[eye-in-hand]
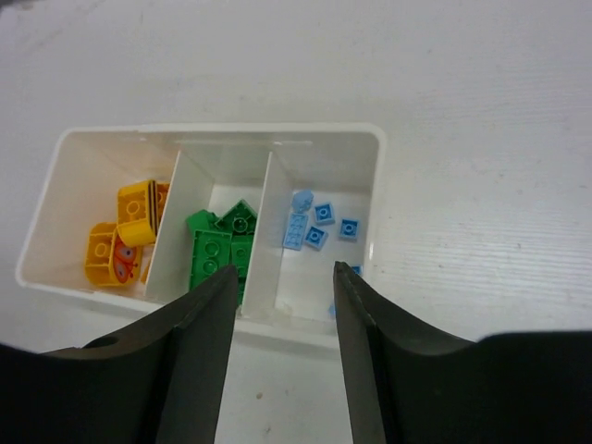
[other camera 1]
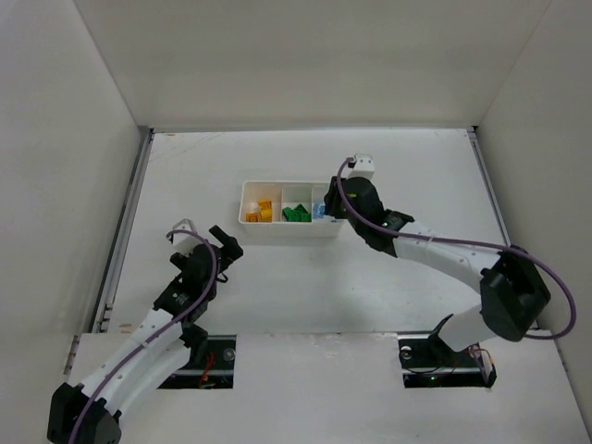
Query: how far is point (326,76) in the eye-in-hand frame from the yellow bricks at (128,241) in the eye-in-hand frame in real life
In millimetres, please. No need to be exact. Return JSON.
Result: {"answer_mm": 250}
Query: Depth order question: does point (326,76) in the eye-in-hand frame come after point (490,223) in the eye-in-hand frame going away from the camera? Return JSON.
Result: {"answer": true}
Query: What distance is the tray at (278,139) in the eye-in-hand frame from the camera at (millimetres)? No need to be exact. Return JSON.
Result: {"answer_mm": 267}
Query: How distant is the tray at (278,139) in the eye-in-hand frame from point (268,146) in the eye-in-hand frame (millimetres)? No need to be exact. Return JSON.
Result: {"answer_mm": 16}
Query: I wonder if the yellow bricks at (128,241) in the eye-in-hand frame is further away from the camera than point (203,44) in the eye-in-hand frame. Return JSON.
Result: {"answer": false}
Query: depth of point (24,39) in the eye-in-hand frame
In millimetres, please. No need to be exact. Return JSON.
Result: {"answer_mm": 541}
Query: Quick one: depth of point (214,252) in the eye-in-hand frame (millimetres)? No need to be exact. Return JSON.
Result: {"answer_mm": 308}
